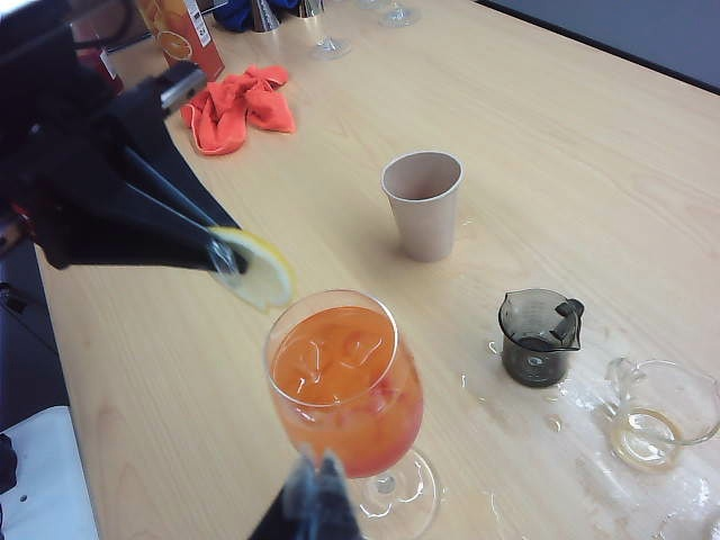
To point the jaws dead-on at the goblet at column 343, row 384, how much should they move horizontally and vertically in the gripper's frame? 0.4 centimeters left, 9.1 centimeters down
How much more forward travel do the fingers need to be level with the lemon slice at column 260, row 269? 12.3 centimeters
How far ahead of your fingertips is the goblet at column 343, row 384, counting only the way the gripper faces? 11.5 centimeters
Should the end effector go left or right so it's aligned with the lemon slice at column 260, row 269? left
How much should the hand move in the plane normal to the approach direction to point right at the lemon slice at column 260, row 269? 3.9 centimeters left, 3.3 centimeters down
